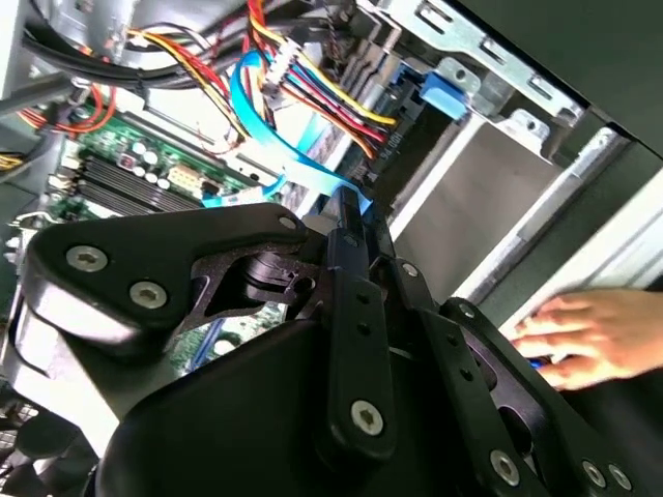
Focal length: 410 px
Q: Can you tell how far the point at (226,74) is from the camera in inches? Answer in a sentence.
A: From the viewpoint of this photo, the point at (226,74) is 9.4 inches away.
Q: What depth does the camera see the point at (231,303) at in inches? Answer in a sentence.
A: The camera depth at the point at (231,303) is 4.2 inches.
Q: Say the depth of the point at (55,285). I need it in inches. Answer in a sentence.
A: Along the camera's viewing axis, the point at (55,285) is 2.5 inches out.
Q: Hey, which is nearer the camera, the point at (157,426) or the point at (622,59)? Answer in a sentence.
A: Between the point at (157,426) and the point at (622,59), the one closer to the camera is the point at (157,426).
